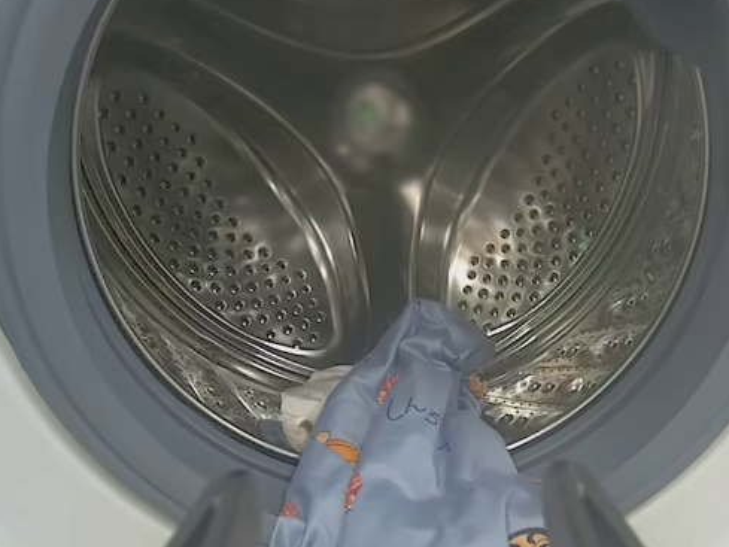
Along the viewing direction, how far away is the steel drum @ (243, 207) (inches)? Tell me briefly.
Close to 26.4 inches.
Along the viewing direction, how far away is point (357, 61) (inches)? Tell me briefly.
Close to 24.3 inches.
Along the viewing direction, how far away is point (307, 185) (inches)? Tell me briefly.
Close to 25.7 inches.
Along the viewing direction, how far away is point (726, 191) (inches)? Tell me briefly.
Close to 13.0 inches.
